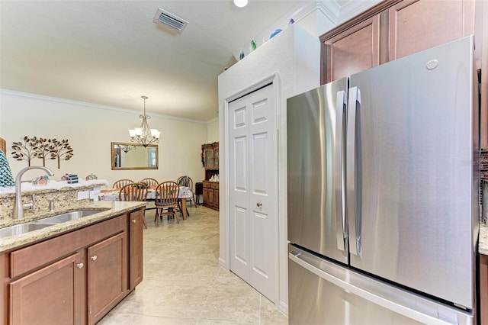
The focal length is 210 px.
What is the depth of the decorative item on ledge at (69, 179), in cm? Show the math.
Edge pixels: (61, 178), (78, 179)
Real span ≈ 17.3 cm
Apparent span = √((78 - 61)² + (179 - 178)²) = 17 px
Distance = focal length × real span / apparent span = 210 × 17.3 / 17 = 213.7 cm
